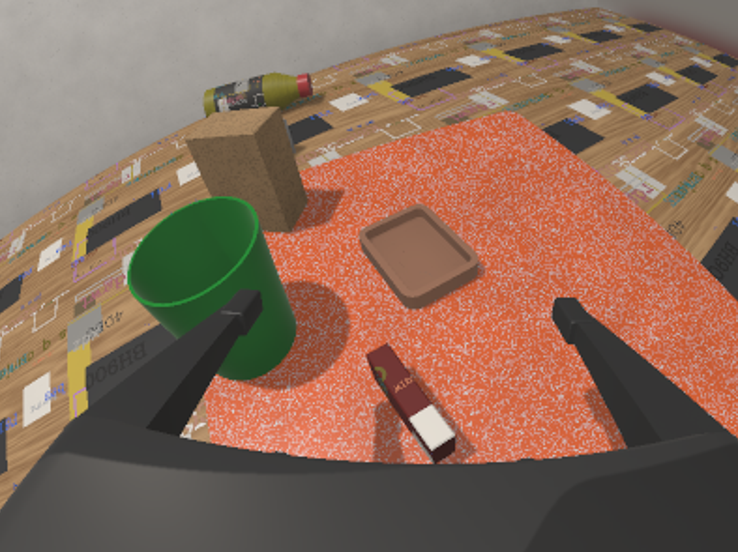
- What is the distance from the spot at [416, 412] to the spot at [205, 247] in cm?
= 15.7
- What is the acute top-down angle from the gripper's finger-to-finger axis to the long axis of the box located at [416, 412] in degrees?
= 57
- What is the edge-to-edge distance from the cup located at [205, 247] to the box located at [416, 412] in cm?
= 5.4
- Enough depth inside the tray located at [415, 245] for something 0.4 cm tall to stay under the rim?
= Yes.
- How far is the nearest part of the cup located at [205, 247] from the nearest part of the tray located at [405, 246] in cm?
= 6.1
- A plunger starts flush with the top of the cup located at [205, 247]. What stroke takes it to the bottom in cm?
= 7.3
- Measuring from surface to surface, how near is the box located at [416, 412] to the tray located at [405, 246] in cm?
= 4.1
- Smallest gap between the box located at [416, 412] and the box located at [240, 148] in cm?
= 14.2
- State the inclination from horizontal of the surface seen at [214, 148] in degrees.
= 90
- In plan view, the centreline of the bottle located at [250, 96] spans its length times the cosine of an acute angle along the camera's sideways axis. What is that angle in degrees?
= 3
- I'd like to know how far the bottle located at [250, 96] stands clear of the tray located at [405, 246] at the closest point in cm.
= 25.6
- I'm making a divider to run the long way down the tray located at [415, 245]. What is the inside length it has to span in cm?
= 6.3
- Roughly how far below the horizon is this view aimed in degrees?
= 48
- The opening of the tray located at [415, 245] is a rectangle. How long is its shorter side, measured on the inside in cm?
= 4.6
